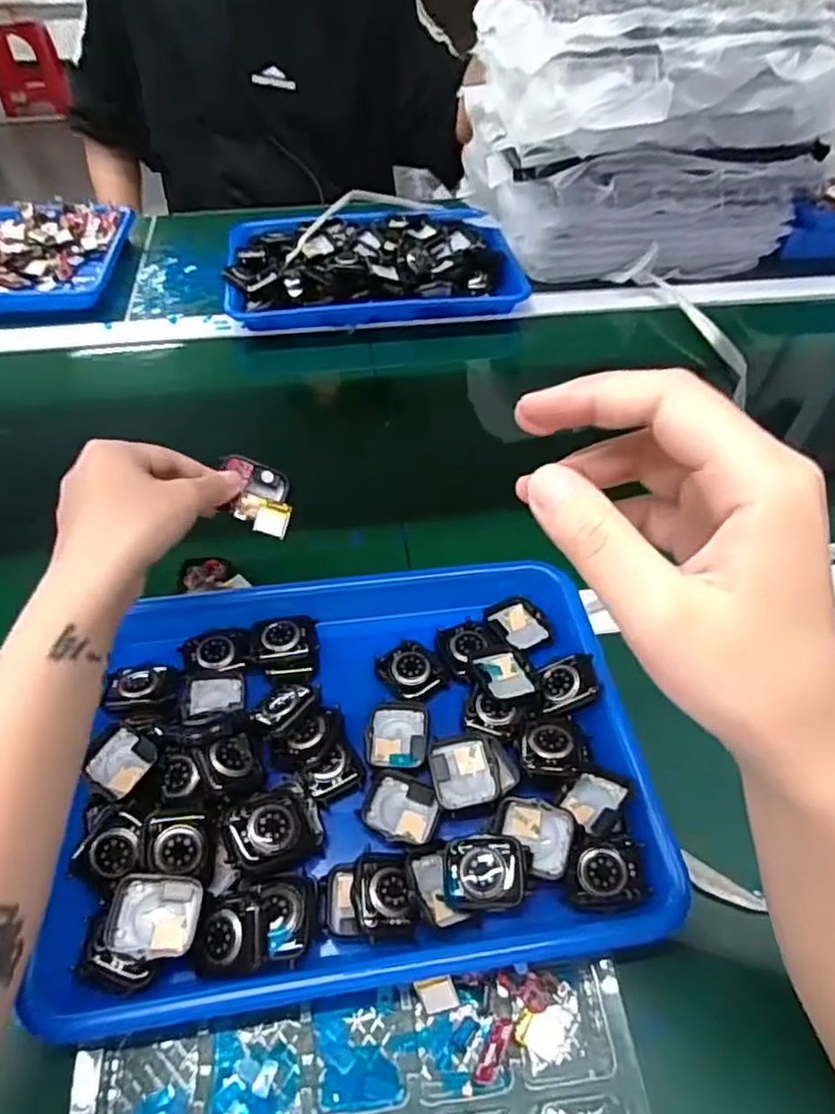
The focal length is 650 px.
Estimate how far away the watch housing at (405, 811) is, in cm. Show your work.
Edges: (360, 811), (440, 810)
Actual size ≈ 4.4 cm
Apparent size = √((440 - 360)² + (811 - 810)²) = 80 px
Distance = focal length × actual size / apparent size = 650 × 4.4 / 80 = 35.8 cm
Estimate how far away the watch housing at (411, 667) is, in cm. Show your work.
Edges: (386, 689), (437, 655)
Actual size ≈ 3.9 cm
Apparent size = √((437 - 386)² + (689 - 655)²) = 61 px
Distance = focal length × actual size / apparent size = 650 × 3.9 / 61 = 41.6 cm
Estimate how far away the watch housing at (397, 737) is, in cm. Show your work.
Edges: (397, 704), (397, 770)
Actual size ≈ 4.0 cm
Apparent size = 770 - 704 = 66 px
Distance = focal length × actual size / apparent size = 650 × 4.0 / 66 = 39.4 cm
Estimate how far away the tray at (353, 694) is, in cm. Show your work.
Edges: (19, 995), (688, 881)
Actual size ≈ 40.8 cm
Apparent size = √((688 - 19)² + (995 - 881)²) = 679 px
Distance = focal length × actual size / apparent size = 650 × 40.8 / 679 = 39.1 cm
